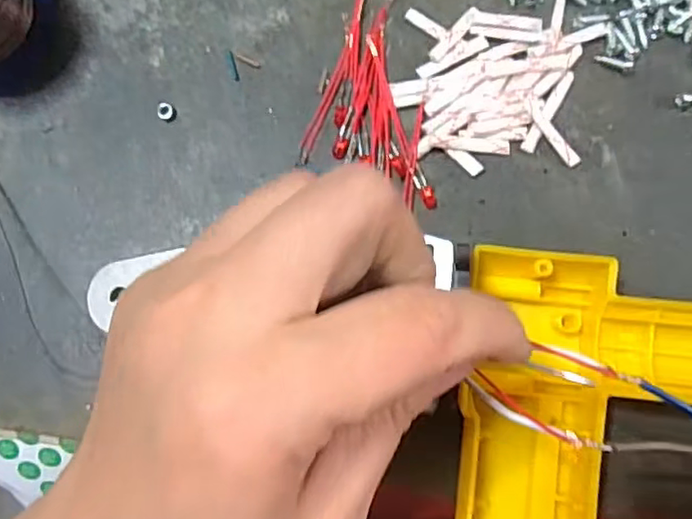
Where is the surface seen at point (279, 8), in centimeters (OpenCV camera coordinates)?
(-2.9, -10.6, 25.8)

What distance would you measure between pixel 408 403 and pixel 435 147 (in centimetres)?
13.1

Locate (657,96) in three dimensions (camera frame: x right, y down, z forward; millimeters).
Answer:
(121, -64, 249)

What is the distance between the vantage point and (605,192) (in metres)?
0.244

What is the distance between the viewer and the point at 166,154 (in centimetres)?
24.8

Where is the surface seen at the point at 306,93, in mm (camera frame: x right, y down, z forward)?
(-17, -68, 251)

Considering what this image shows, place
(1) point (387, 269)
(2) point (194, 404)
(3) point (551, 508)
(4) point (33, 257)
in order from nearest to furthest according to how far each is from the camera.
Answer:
(2) point (194, 404) → (1) point (387, 269) → (3) point (551, 508) → (4) point (33, 257)

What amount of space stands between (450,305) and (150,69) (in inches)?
7.57

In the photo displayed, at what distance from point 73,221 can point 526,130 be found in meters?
0.189

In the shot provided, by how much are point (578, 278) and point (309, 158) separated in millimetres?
113

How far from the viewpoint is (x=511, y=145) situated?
24.5 cm

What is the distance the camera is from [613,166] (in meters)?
0.246

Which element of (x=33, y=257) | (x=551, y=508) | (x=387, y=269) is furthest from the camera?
(x=33, y=257)

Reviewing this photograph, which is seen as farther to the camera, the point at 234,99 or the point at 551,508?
the point at 234,99

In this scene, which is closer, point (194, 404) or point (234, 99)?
point (194, 404)

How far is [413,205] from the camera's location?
0.800 ft

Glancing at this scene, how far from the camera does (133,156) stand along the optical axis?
0.815 feet

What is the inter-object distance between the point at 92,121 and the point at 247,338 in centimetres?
18.5

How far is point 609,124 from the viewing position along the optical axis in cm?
24.8

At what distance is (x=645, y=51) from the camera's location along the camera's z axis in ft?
0.818

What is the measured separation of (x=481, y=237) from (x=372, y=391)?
14.6 centimetres

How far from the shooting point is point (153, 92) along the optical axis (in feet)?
0.828
